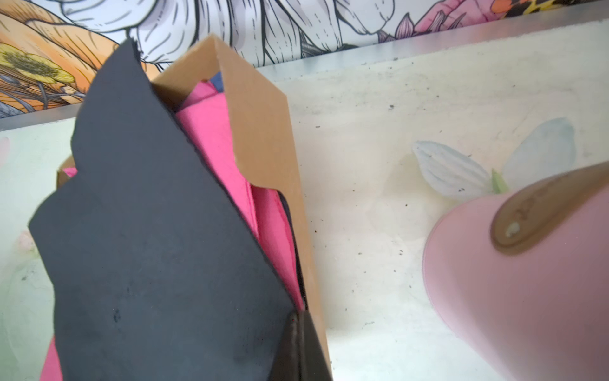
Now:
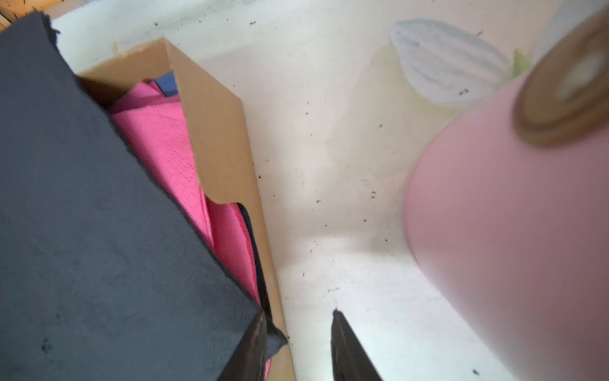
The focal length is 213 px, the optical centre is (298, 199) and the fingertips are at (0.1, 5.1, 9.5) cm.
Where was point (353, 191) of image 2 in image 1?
[386, 249]
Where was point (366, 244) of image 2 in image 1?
[395, 289]
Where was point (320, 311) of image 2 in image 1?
[359, 341]
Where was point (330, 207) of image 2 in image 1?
[369, 259]
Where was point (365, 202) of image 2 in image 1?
[394, 257]
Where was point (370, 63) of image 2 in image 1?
[399, 163]
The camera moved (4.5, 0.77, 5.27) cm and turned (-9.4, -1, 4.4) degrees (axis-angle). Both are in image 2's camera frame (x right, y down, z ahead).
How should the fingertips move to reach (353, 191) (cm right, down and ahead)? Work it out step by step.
Same point in image 1: (386, 249)
Lens distortion: small
Corrected for the turn = (386, 249) rotated by (9.4, 1, -4.4) degrees = (391, 207)
Shift in x = 391 − 353 = 38 px
Pixels from centre = 391 − 298 = 93 px
Depth = (focal length × move right − pixels from centre × move ahead) ÷ shift = (213 × 4.5 − 93 × 5.27) ÷ 38 = (958.5 − 490.11) ÷ 38 = 468.39 ÷ 38 = 12.3 cm
Right of the camera = (x − centre x) × depth ÷ focal length = (353 − 298) × 12.3 ÷ 213 = 3.2 cm
Down from the camera = (y − centre y) × depth ÷ focal length = (191 − 199) × 12.3 ÷ 213 = -0.5 cm
Offset = (right, down, depth) − fingertips = (3.2, -0.5, 12.3) − (0.1, 5.1, 9.5) = (3.1, -5.6, 2.8) cm
If I closed now, would that point be between the fingertips? no
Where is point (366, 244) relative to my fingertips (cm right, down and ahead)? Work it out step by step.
Same point in image 1: (395, 289)
Lens distortion: small
Corrected for the turn = (395, 289) rotated by (9.4, 1, -4.4) degrees = (400, 243)
Shift in x = 400 − 366 = 34 px
Pixels from centre = 400 − 298 = 102 px
Depth = (focal length × move right − pixels from centre × move ahead) ÷ shift = (213 × 4.5 − 102 × 5.27) ÷ 34 = (958.5 − 537.54) ÷ 34 = 420.96 ÷ 34 = 12.4 cm
Right of the camera = (x − centre x) × depth ÷ focal length = (366 − 298) × 12.4 ÷ 213 = 4.0 cm
Down from the camera = (y − centre y) × depth ÷ focal length = (244 − 199) × 12.4 ÷ 213 = 2.6 cm
Offset = (right, down, depth) − fingertips = (4.0, 2.6, 12.4) − (0.1, 5.1, 9.5) = (3.9, -2.5, 2.9) cm
If I closed now, would that point be between the fingertips? no
